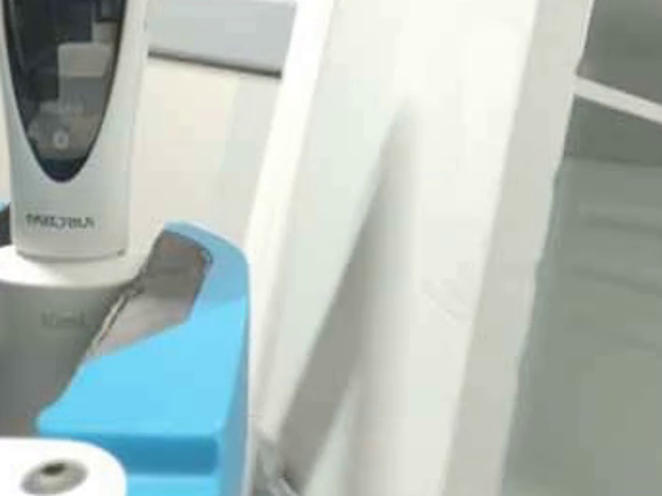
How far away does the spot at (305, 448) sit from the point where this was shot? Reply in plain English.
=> The spot at (305, 448) sits about 510 mm away.
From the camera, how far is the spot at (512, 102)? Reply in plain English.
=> 383 mm, roughly.
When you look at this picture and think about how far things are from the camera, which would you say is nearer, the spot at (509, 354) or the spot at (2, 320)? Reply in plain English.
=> The spot at (2, 320) is nearer.
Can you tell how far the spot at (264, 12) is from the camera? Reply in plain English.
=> About 422 mm from the camera.
